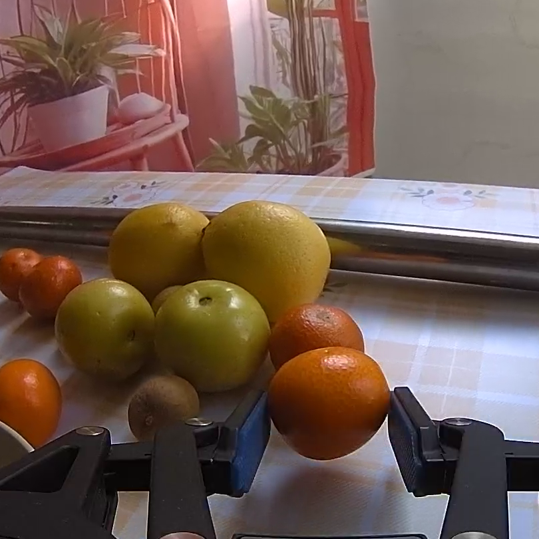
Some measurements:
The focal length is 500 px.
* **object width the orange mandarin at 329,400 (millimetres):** 33
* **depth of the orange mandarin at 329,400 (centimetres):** 13
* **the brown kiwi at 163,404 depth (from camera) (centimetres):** 17
